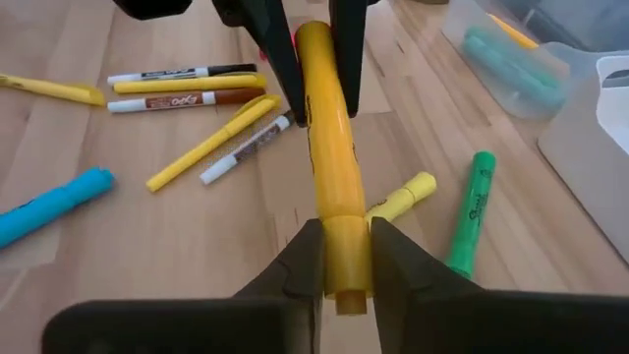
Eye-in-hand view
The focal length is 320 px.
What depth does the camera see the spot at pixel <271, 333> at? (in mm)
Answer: roughly 36 millimetres
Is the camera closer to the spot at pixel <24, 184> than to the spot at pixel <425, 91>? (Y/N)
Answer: Y
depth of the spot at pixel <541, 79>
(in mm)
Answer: roughly 289 millimetres
